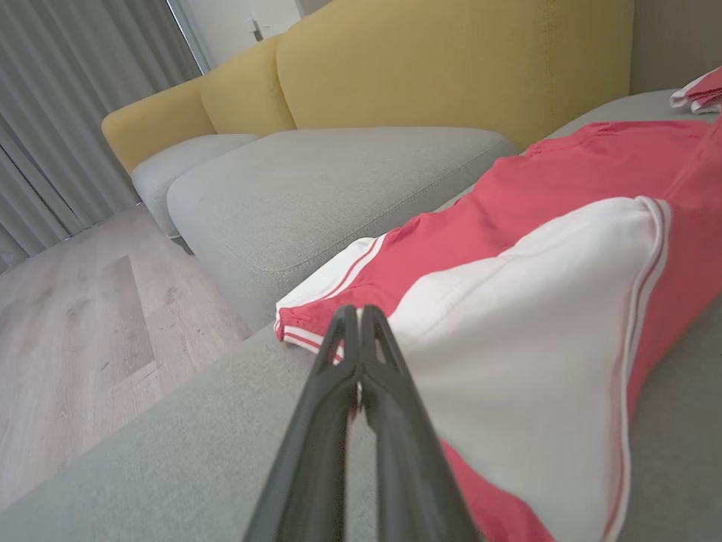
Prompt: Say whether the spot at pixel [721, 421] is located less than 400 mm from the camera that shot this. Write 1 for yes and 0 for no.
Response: 1

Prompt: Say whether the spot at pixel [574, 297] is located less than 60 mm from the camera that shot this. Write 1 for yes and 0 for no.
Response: 0

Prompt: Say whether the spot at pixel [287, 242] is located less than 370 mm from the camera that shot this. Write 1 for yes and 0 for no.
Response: 0

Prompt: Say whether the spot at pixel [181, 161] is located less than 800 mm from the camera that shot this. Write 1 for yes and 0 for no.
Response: 0

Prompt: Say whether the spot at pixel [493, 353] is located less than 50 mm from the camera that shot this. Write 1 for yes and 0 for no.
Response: 0

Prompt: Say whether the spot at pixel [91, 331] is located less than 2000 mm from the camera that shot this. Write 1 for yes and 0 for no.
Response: 1

